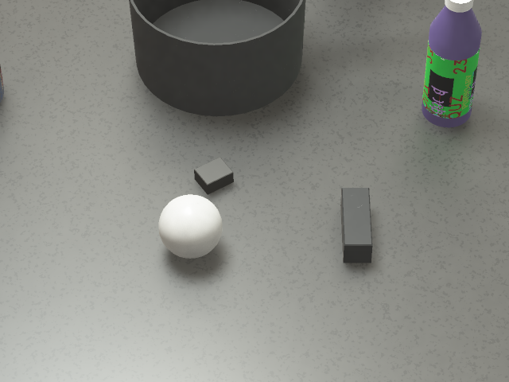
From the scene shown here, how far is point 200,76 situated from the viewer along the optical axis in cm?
190.1

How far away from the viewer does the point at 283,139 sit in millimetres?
1926

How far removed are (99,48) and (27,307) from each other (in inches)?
15.03

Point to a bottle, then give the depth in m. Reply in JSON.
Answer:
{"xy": [452, 64], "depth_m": 1.862}

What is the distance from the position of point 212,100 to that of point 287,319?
0.974ft

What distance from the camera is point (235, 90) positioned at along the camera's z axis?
1.920 m

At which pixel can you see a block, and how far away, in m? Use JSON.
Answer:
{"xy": [356, 225], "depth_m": 1.804}

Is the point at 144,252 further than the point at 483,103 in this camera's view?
No

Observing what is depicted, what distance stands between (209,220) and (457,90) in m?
0.326

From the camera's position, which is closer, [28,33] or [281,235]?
[281,235]

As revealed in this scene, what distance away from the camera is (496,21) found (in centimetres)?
204.9

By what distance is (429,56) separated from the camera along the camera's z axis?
1.881 m

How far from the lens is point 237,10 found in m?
2.057

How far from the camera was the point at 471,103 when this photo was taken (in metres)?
1.928

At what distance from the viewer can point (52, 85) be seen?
1983mm

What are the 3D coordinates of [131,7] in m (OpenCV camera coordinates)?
(-0.136, -0.203, 1.911)

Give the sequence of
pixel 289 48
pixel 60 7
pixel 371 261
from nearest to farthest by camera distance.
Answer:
1. pixel 371 261
2. pixel 289 48
3. pixel 60 7

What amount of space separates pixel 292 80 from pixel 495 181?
265 mm

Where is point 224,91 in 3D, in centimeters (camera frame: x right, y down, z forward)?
(-3.3, -11.1, 191.8)
